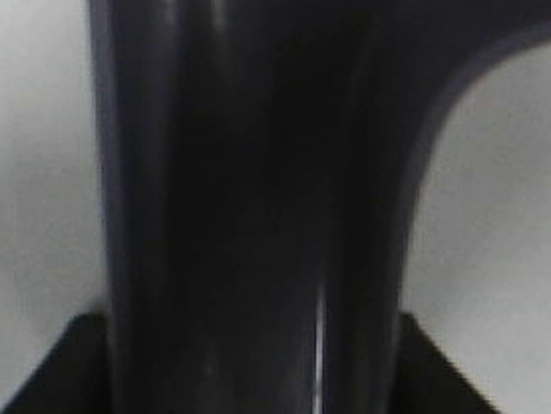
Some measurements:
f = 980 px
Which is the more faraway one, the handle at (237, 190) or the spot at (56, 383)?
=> handle at (237, 190)
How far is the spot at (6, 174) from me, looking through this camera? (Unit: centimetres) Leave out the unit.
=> 11.3
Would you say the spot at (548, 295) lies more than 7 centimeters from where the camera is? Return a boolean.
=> True
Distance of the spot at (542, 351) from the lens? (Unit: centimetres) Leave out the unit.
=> 13.4
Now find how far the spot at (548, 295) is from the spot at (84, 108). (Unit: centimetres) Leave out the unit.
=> 6.4
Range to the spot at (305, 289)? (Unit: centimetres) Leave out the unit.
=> 12.6
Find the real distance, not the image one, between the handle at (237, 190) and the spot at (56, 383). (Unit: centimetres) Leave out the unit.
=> 3.3
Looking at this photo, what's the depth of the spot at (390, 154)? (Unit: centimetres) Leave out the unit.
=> 12.5
